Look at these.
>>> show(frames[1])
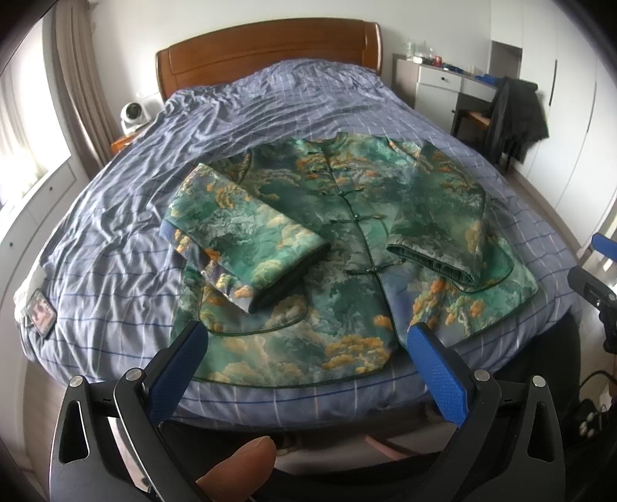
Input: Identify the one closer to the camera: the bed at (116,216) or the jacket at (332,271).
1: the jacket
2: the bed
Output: 1
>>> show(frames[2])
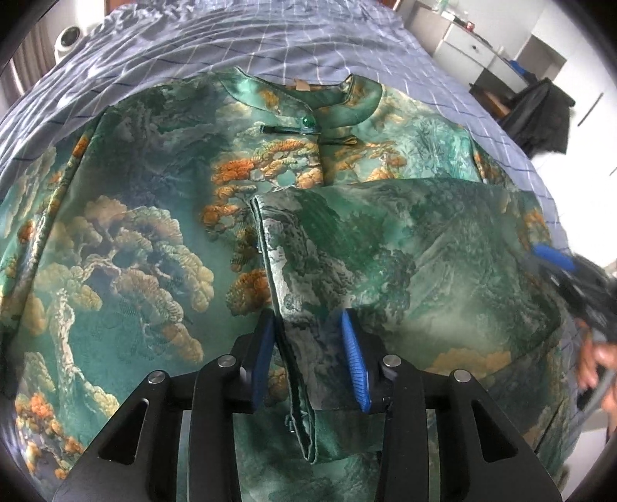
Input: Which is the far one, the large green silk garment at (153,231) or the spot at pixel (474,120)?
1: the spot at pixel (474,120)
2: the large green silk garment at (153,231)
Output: 1
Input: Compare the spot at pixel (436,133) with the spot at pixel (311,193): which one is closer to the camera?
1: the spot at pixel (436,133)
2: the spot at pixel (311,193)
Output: 2
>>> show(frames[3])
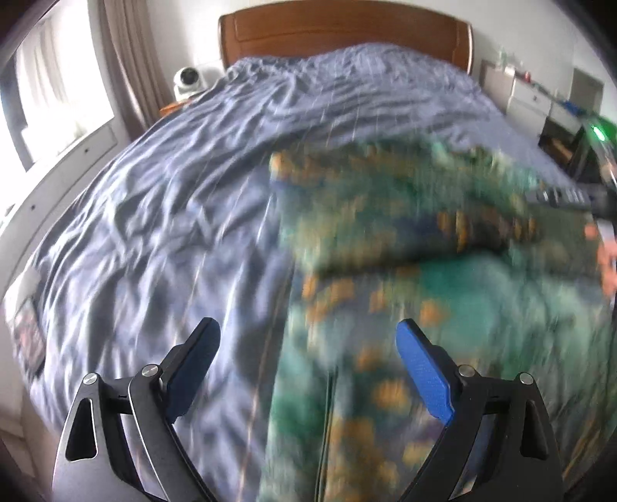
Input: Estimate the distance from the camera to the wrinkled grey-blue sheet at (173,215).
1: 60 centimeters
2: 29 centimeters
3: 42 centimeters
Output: 2
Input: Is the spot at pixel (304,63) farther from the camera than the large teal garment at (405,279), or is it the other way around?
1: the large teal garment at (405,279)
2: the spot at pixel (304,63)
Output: 2
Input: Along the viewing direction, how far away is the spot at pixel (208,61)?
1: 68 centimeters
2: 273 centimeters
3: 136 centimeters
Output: 3
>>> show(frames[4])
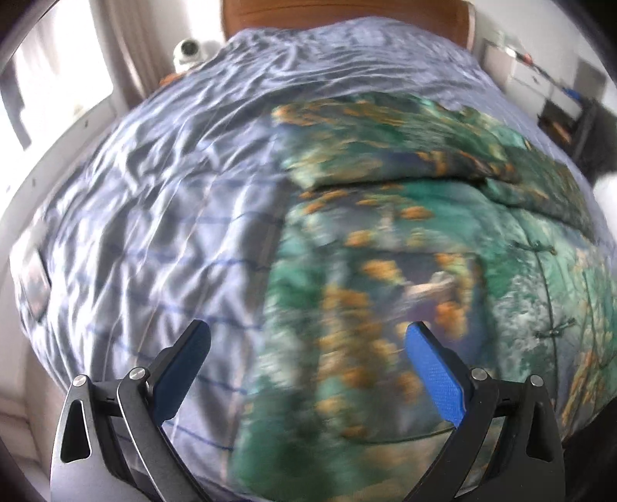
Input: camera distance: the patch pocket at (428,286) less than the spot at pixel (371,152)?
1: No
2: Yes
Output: 2
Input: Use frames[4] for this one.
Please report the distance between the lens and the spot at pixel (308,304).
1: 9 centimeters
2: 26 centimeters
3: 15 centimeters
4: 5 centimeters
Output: 3
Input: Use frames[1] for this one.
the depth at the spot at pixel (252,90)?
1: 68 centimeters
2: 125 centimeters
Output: 2
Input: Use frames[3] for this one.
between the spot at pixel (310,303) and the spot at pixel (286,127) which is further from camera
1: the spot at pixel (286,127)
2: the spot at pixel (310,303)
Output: 1
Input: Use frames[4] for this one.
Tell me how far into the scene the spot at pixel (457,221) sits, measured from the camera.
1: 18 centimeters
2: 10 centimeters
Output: 1
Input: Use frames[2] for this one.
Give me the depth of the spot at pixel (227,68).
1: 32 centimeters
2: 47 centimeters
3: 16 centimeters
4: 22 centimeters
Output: 4
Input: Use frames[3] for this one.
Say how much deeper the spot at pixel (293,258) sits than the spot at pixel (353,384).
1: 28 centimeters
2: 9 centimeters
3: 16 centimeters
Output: 2
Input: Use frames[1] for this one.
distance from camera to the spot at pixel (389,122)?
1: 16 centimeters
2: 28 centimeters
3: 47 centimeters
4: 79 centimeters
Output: 4
